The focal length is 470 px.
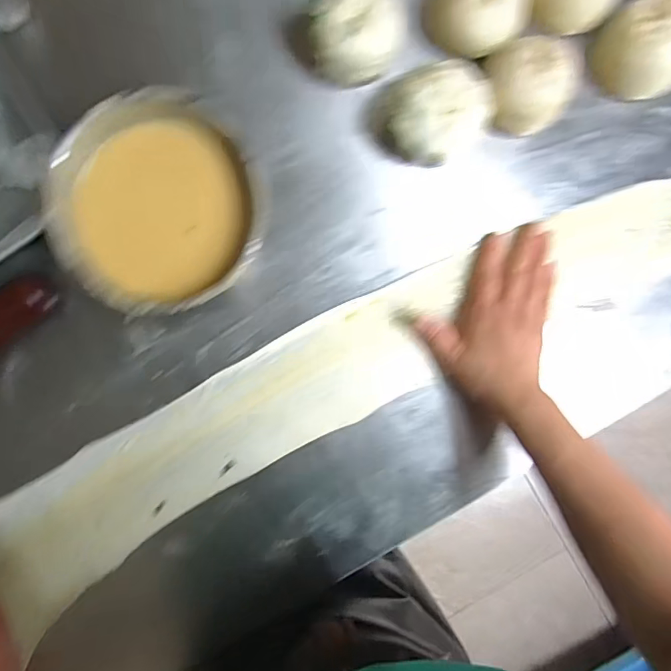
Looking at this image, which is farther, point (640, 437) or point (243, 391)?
point (640, 437)

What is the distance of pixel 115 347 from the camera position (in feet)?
1.408

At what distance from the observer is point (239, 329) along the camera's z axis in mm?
443

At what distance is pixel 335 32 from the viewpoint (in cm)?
41.1

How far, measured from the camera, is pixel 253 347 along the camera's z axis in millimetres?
446

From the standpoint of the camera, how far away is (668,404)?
135.1 cm

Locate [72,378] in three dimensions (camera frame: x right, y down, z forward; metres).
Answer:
(-0.256, 0.042, 0.426)

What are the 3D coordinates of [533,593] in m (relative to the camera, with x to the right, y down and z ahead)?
(0.570, 0.752, 1.342)

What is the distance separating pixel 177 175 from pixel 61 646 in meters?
0.532

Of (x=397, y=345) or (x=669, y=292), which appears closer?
(x=397, y=345)

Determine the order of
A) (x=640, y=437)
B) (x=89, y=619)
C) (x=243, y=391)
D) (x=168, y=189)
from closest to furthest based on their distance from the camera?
(x=168, y=189)
(x=243, y=391)
(x=89, y=619)
(x=640, y=437)

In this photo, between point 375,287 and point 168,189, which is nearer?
point 168,189

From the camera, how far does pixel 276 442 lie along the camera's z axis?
1.446 ft

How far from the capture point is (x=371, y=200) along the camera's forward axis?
464 millimetres

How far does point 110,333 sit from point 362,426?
0.851 ft

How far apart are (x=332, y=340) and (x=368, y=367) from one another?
44mm

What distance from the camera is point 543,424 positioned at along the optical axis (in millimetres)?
399

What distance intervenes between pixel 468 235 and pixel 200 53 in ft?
0.996

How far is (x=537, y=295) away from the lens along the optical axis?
0.458 m

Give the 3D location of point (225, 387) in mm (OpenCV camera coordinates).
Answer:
(-107, 52, 436)

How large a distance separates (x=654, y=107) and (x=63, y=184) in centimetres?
54.3

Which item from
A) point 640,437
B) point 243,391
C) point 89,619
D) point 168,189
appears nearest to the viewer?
point 168,189

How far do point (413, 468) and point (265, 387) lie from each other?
0.546 ft
